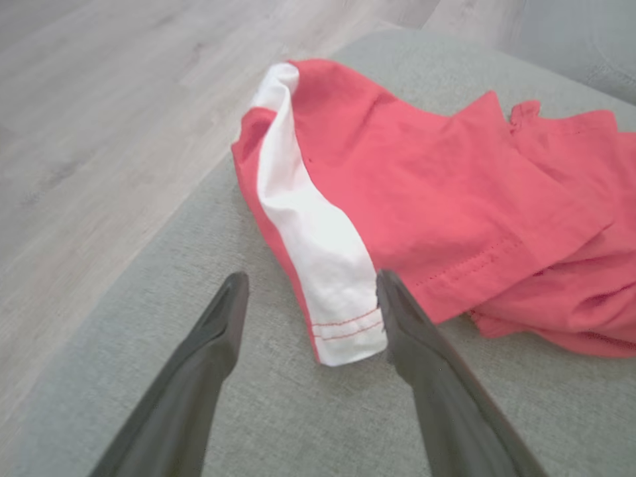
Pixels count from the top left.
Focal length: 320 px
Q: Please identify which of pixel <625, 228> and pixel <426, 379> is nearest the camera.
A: pixel <426, 379>
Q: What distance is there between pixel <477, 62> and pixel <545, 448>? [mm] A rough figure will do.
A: 299 mm
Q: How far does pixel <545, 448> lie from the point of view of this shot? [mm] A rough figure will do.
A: 130 mm
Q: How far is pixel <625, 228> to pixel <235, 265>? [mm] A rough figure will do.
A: 202 mm
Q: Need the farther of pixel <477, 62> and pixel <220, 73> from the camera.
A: pixel <220, 73>
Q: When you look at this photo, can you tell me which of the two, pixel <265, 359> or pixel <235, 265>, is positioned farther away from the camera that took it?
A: pixel <235, 265>
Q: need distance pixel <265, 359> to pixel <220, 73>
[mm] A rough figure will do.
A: 872 mm
